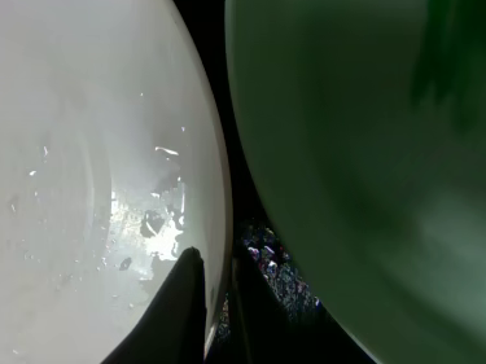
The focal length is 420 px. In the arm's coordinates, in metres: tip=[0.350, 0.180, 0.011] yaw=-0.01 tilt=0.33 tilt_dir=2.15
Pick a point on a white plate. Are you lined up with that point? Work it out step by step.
White plate: pixel (12, 106)
Where the gripper would land: (217, 260)
Offset right in the image ≈ -0.054 m
Offset up in the image ≈ 0.037 m
Image right, in the arm's axes = (cos(yaw), sin(yaw)) = (cos(-0.01), sin(-0.01)) = (1.000, -0.010)
Image up, in the arm's axes = (-sin(yaw), cos(yaw)) = (0.010, 1.000)
Move = offset right × image right + offset up × image up = -0.054 × (1.000, -0.010) + 0.037 × (0.010, 1.000) = (-0.054, 0.038) m
New position = tip + move = (0.350, 0.180) + (-0.054, 0.038) = (0.296, 0.218) m
Length of the move = √((-0.054)² + 0.038²) = 0.066 m
Lined up (within 0.02 m)? 0.066 ≥ 0.02, so no
